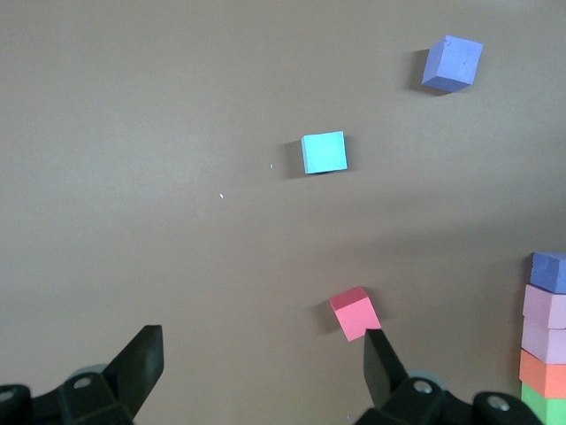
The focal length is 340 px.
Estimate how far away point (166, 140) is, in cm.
58.2
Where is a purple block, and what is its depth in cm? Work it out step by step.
Position in the image: (550, 271)
Opposite edges: (547, 252), (547, 290)
Size in the image = 290 − 252 = 38 px
Physical size ≈ 6.6 cm
Distance from the camera = focal length × physical size / size in the image = 340 × 6.6 / 38 = 59.1 cm
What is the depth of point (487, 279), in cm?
63.0
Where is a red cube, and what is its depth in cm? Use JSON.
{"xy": [355, 312], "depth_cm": 56.7}
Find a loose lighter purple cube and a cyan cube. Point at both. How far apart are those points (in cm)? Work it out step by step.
Loose lighter purple cube: pixel (452, 63), depth ≈ 52.6 cm
Cyan cube: pixel (324, 152), depth ≈ 53.6 cm
Offset in the image plane ≈ 24.1 cm
Depth offset = 53.6 − 52.6 = 1.0 cm
Total distance = √(offset in the image plane² + depth offset²) = √(24.1² + 1.0²) = 24.1 cm
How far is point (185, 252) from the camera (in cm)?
60.6
